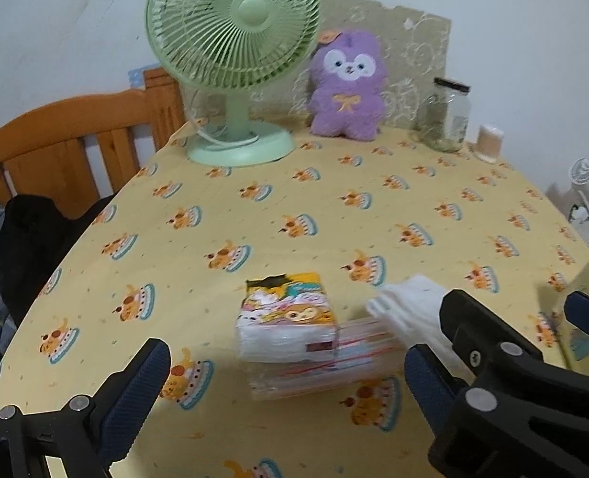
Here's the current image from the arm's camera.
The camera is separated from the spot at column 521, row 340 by 6.3 cm.
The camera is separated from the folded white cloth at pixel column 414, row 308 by 14.6 cm.
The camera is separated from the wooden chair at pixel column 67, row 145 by 57.3 cm.
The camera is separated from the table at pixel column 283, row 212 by 30.7 cm.
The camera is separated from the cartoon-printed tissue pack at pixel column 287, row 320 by 14.5 cm.
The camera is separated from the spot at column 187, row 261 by 24.4 cm.
